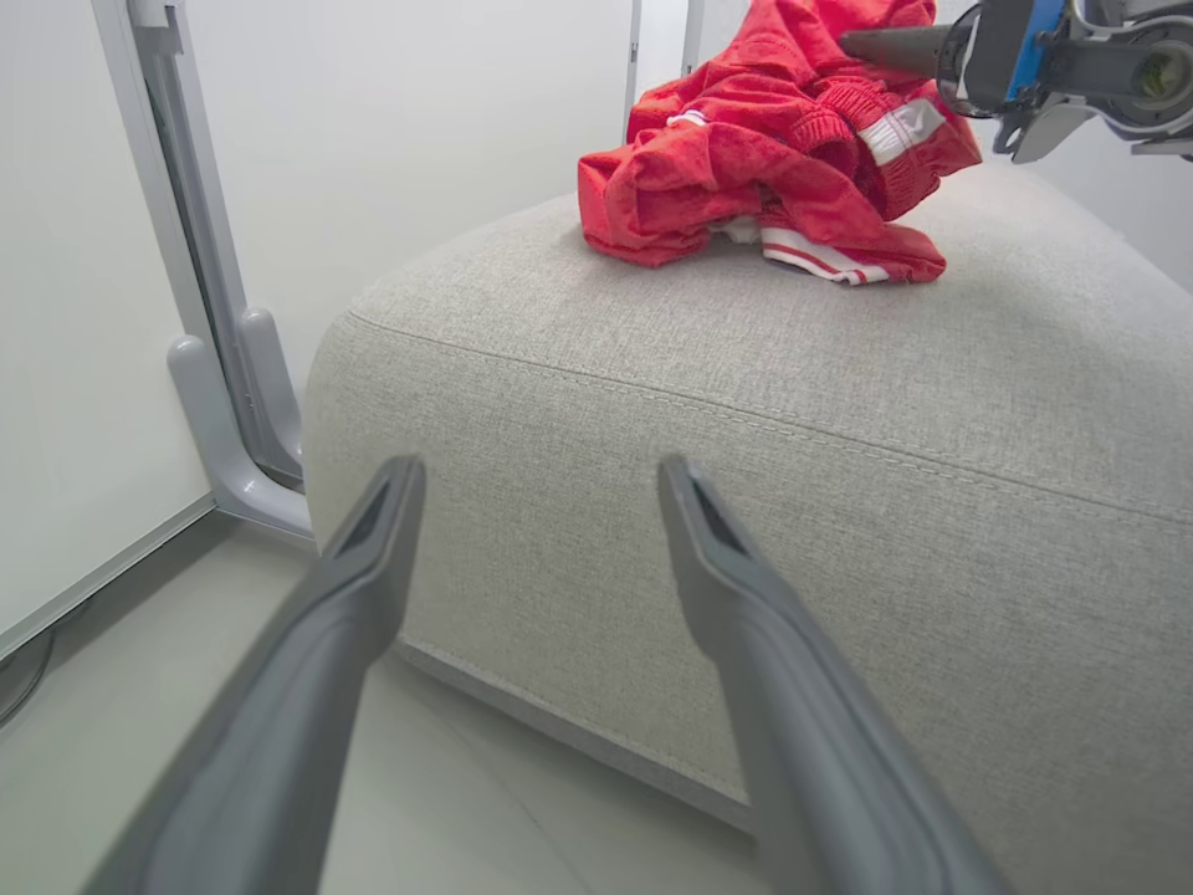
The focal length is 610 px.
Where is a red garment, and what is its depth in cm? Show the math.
Location: (805, 141)
Edge pixels: (629, 141), (973, 141)
Size in pixels = 973 − 629 = 344 px
Actual size ≈ 17.4 cm
Depth = focal length × actual size / size in pixels = 610 × 17.4 / 344 = 30.9 cm
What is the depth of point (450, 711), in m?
0.51
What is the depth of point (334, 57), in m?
0.62
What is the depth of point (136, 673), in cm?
52.9
